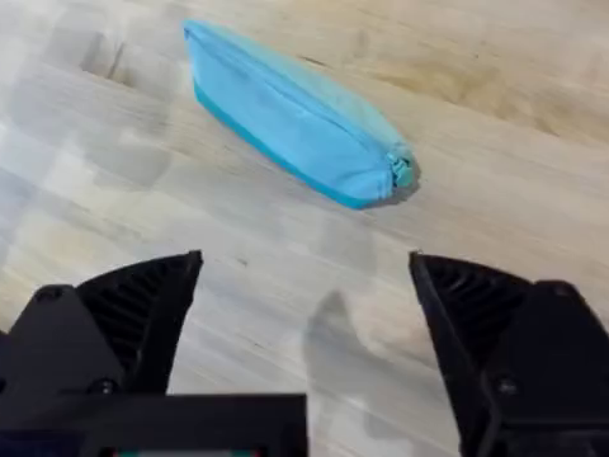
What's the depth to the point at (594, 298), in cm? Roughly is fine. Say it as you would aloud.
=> Thirty-eight centimetres
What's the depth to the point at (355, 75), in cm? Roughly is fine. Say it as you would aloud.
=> Forty-five centimetres
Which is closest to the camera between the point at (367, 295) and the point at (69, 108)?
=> The point at (367, 295)
